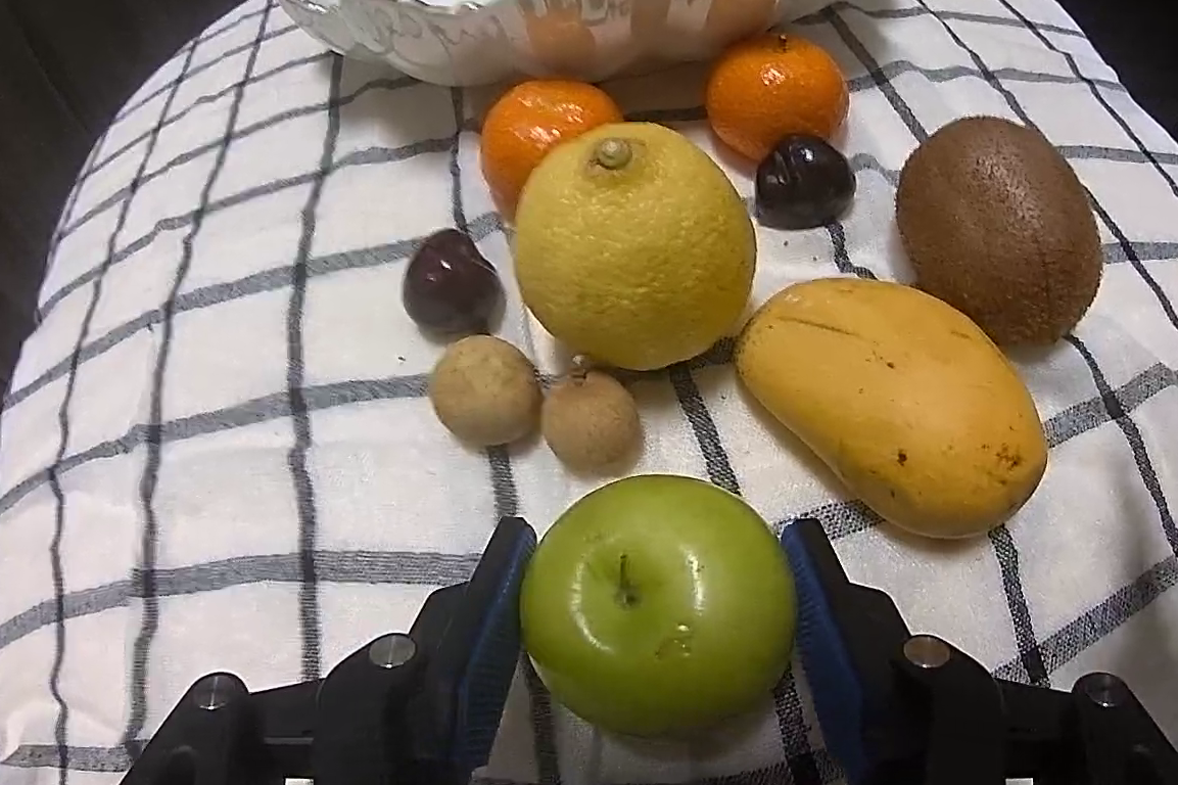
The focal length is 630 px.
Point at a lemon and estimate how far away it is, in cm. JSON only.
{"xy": [633, 252], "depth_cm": 11.7}
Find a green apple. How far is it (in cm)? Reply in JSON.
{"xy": [656, 604], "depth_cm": 8.8}
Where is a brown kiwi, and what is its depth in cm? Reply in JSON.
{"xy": [997, 225], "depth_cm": 13.4}
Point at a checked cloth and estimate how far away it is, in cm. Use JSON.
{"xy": [225, 474], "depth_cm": 15.1}
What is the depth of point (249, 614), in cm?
13.0
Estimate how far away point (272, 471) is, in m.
0.15
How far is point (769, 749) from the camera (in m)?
0.12
